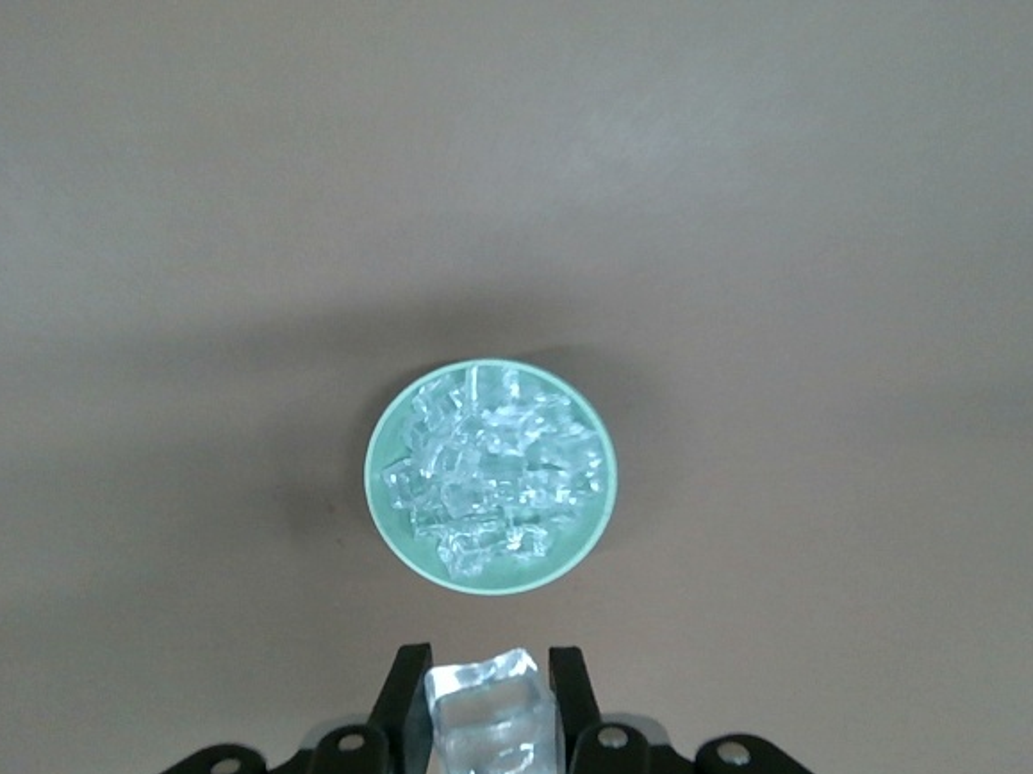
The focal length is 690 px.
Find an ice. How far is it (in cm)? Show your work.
Pixel: (495, 471)
Endpoints: (414, 530), (569, 399)
Apparent span = √((569 - 414)² + (530 - 399)²) = 203 px
True span ≈ 11.4 cm
Depth = focal length × true span / apparent span = 690 × 11.4 / 203 = 38.7 cm
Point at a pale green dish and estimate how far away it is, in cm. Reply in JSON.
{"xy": [377, 484], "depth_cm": 37.2}
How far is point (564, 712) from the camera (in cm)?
12.8
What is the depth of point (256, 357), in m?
0.398
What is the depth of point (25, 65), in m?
0.352
